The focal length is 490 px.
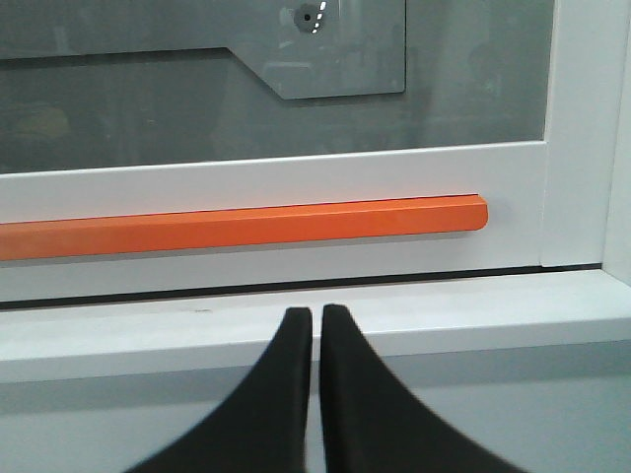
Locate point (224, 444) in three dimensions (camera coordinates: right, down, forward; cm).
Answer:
(-1.2, 3.0, 6.5)

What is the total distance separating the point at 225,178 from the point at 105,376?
0.168 metres

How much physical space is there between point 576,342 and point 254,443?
36.3 centimetres

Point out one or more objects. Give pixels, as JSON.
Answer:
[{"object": "glass pane", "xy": [473, 89]}]

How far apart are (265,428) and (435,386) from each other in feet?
1.075

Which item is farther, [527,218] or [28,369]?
[527,218]

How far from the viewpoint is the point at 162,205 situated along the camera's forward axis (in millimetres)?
378

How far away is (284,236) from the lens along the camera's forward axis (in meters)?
0.370

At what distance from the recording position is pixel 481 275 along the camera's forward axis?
41.5 centimetres

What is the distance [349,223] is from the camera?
1.216 ft

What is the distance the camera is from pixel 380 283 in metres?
0.411

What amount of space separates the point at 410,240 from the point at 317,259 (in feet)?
0.252

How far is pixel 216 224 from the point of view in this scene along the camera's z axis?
1.196 feet

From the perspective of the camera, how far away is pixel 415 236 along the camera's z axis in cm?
39.4

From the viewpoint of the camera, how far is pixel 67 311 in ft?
1.249

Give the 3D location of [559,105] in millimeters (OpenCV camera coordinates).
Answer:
(184, -86, 372)

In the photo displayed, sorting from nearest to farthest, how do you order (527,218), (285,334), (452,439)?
(452,439) → (285,334) → (527,218)

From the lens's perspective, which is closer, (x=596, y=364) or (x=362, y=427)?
(x=362, y=427)
